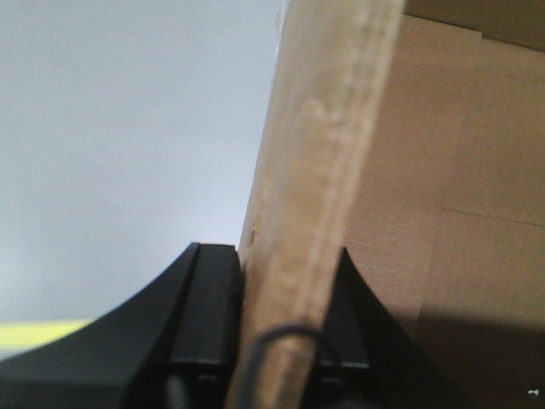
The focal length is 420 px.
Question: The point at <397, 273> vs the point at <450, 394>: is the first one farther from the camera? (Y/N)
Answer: Y.

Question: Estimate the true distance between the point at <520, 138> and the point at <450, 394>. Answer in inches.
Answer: 13.3

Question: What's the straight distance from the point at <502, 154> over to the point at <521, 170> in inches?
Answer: 0.8

